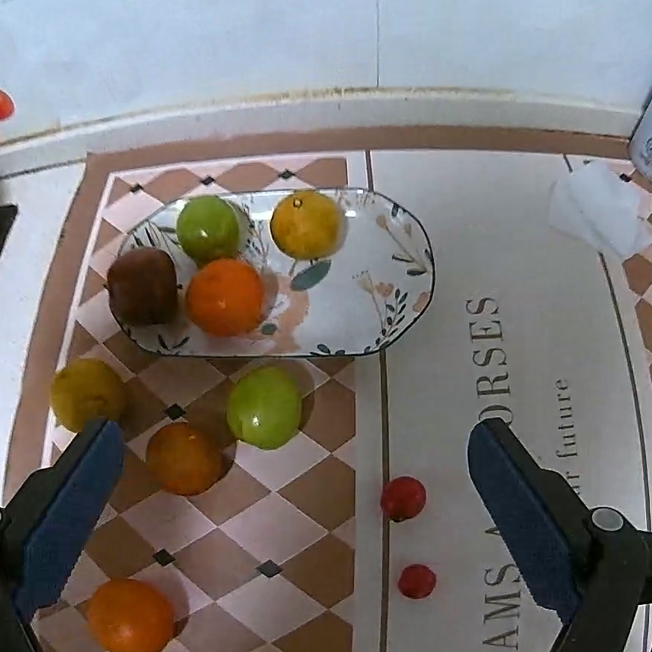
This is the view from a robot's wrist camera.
When the wrist drifts left in the image from above the green apple at (266,399), is it going toward or away from the orange at (129,618)? Return JSON.
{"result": "toward"}
Compared with the right side of the image, does the left side show more or less of the orange at (129,618)? Return JSON.
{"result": "more"}
A box must be placed so both the small red tomato at (402,497) and the green apple at (266,399) are to its right in the image. Which one should it sit just beside, the small red tomato at (402,497) or the green apple at (266,399)? Return JSON.
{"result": "the green apple"}
